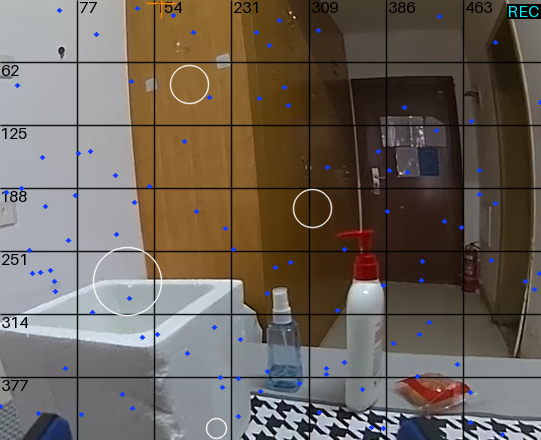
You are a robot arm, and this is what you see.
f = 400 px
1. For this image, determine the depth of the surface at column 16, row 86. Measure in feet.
4
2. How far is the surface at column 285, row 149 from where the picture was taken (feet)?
6
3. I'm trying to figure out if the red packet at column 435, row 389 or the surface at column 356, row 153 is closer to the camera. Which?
red packet at column 435, row 389
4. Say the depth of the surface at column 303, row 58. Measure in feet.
7
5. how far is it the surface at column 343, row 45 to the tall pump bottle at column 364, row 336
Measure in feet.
13
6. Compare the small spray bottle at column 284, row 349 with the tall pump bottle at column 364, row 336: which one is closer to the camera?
tall pump bottle
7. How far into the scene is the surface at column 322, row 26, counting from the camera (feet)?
9
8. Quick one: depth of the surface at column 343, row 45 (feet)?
12
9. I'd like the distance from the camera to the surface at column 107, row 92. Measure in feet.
5
